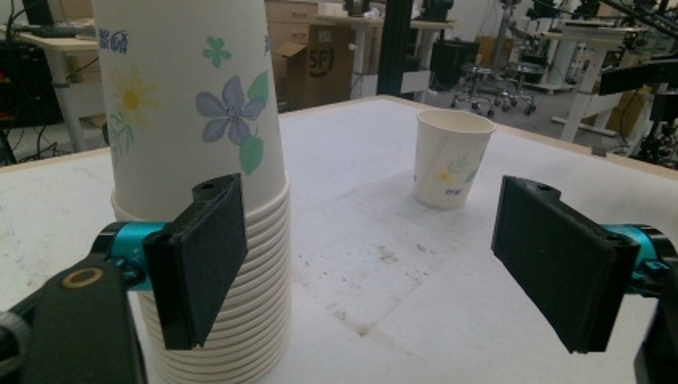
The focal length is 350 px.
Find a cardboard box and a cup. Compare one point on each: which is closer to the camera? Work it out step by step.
Cardboard box: at (319, 60), depth ≈ 255.1 cm
Cup: at (450, 180), depth ≈ 31.4 cm
Depths: 31.4 < 255.1
Closer: cup
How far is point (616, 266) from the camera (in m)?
0.062
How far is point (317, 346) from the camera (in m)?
0.193
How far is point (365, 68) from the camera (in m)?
2.364
